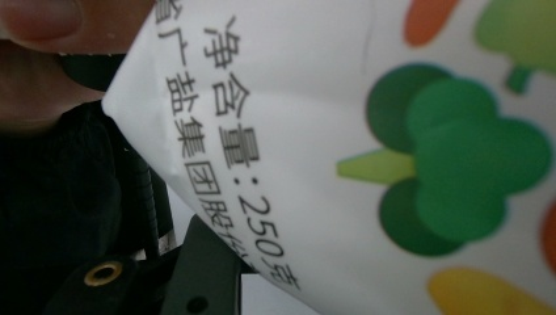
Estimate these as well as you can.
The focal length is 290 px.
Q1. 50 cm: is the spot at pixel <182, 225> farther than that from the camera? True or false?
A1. False

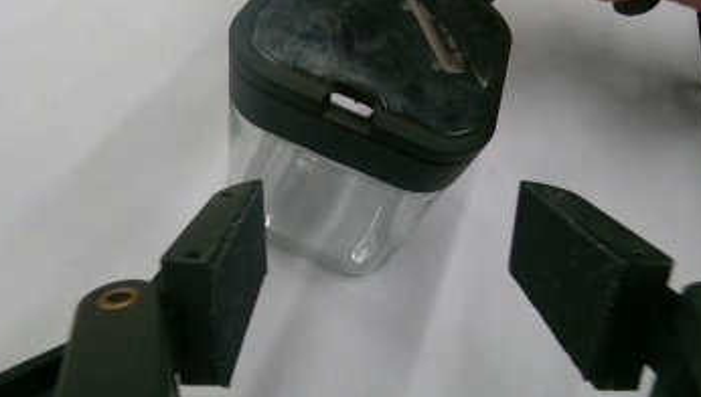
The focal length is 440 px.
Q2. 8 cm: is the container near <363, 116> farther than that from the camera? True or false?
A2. True

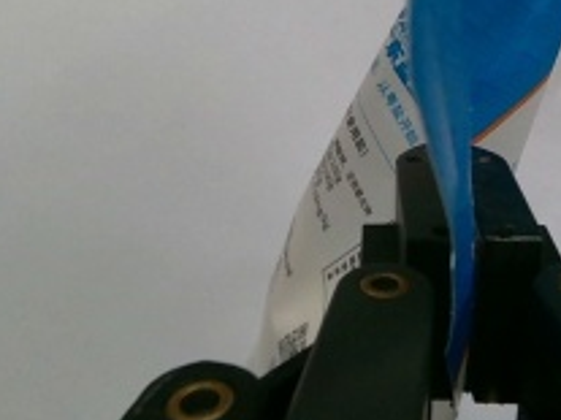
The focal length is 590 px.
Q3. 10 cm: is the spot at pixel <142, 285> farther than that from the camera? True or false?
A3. True

